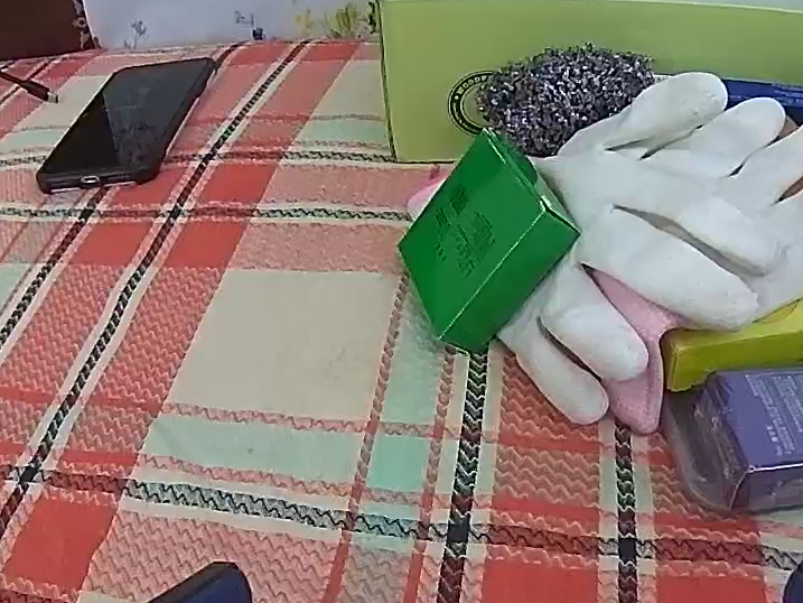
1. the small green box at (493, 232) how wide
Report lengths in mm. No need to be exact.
64
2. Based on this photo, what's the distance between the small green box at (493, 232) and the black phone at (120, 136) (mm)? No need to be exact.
258
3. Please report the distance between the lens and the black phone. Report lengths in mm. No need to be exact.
413
